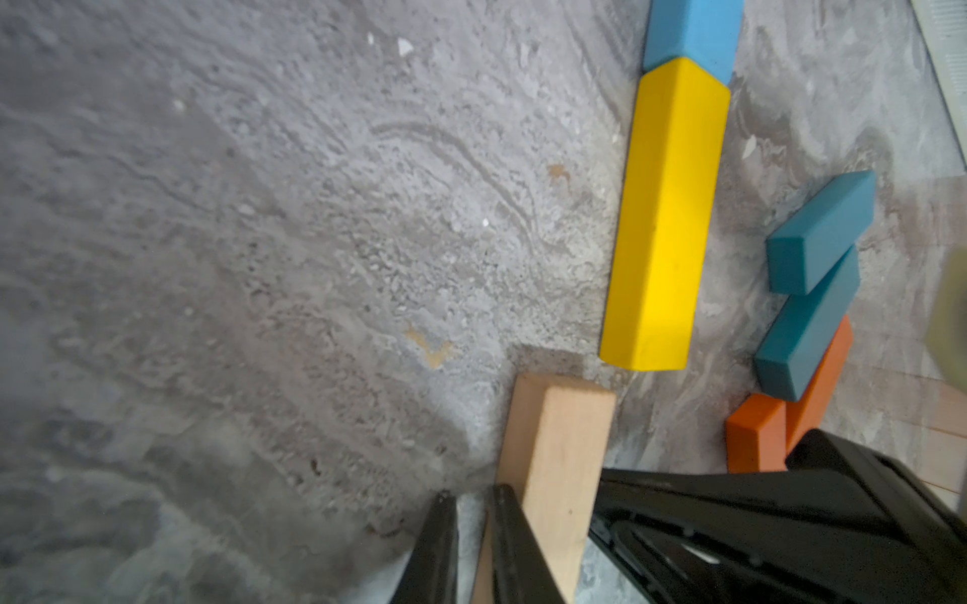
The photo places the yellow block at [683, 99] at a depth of 4 inches.
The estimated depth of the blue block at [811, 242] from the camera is 6 inches.
